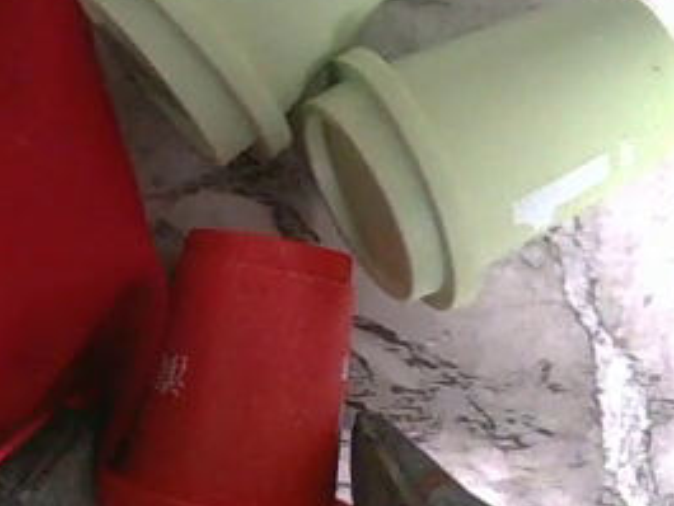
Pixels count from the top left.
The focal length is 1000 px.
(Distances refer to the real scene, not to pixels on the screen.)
measured distance pixel column 49, row 255 to pixel column 31, row 136:
1.7 centimeters
depth reading for pixel column 367, row 164:
12.2 centimeters
pixel column 644, row 471 vs pixel column 31, row 136 closest:
pixel column 31, row 136
